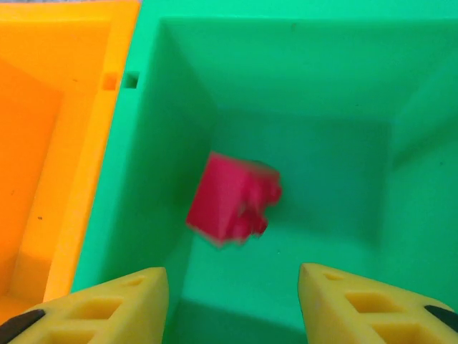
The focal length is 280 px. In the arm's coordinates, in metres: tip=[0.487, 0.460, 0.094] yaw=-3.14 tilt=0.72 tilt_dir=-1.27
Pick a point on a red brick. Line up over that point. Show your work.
Red brick: at (233, 200)
Going straight down, the gripper lands at: (261, 264)
Gap right in the picture ≈ -0.005 m
Gap up in the picture ≈ 0.030 m
Picture right, in the arm's axes = (cos(yaw), sin(yaw)) = (cos(-3.14), sin(-3.14)) = (-1.000, -0.002)
Picture up, in the arm's axes = (-sin(yaw), cos(yaw)) = (0.002, -1.000)
Move = gap right · picture right + gap up · picture up = -0.005 · (-1.000, -0.002) + 0.030 · (0.002, -1.000) = (0.005, -0.030) m
Target = tip + move = (0.487, 0.460) + (0.005, -0.030) = (0.492, 0.430) m
Length of the move = √(0.005² + (-0.030)²) = 0.030 m
Lined up before moving (within 0.02 m)? 0.030 ≥ 0.02, so no
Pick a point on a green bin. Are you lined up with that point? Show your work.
Green bin: at (322, 72)
Going straight down, the gripper lands at: (261, 264)
Gap right in the picture ≈ 0.036 m
Gap up in the picture ≈ 0.077 m
Picture right, in the arm's axes = (cos(yaw), sin(yaw)) = (cos(-3.14), sin(-3.14)) = (-1.000, -0.002)
Picture up, in the arm's axes = (-sin(yaw), cos(yaw)) = (0.002, -1.000)
Move = gap right · picture right + gap up · picture up = 0.036 · (-1.000, -0.002) + 0.077 · (0.002, -1.000) = (-0.036, -0.077) m
Target = tip + move = (0.487, 0.460) + (-0.036, -0.077) = (0.451, 0.383) m
Length of the move = √((-0.036)² + (-0.077)²) = 0.085 m
Lined up (within 0.02 m)? 0.085 ≥ 0.02, so no
